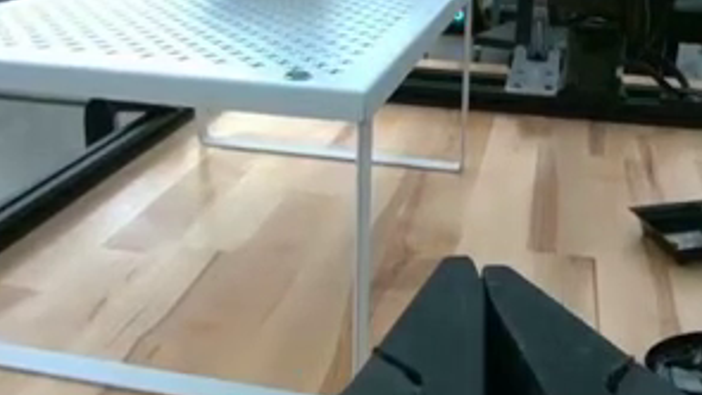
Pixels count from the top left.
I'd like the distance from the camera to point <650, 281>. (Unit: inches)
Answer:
Around 18.5 inches
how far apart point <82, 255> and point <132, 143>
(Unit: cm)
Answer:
Around 15.4 centimetres
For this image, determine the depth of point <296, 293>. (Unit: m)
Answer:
Around 0.456 metres
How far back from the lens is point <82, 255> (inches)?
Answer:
Around 19.3 inches
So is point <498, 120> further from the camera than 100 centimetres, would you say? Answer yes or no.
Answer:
No
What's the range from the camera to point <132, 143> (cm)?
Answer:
Around 62.3 centimetres
